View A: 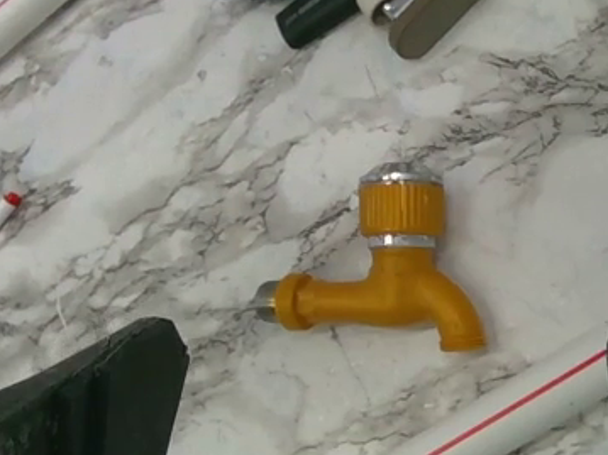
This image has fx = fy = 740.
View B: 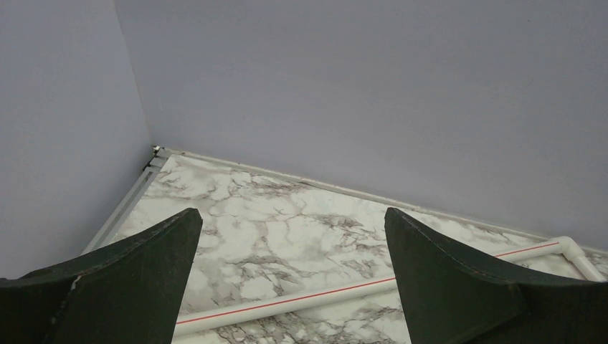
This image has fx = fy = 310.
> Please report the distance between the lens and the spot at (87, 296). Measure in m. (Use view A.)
0.44 metres
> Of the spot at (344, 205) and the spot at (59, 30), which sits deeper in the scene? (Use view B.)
the spot at (344, 205)
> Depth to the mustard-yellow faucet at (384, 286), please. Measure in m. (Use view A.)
0.32 metres
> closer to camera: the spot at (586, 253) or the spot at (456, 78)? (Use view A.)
the spot at (586, 253)
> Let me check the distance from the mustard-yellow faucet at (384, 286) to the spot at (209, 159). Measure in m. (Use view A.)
0.15 metres
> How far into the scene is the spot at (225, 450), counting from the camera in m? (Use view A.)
0.37 metres
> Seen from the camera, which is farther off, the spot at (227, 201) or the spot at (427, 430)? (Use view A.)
the spot at (227, 201)
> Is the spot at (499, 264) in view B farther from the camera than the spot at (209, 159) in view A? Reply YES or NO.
NO
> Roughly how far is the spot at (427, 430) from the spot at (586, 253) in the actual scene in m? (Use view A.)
0.10 metres
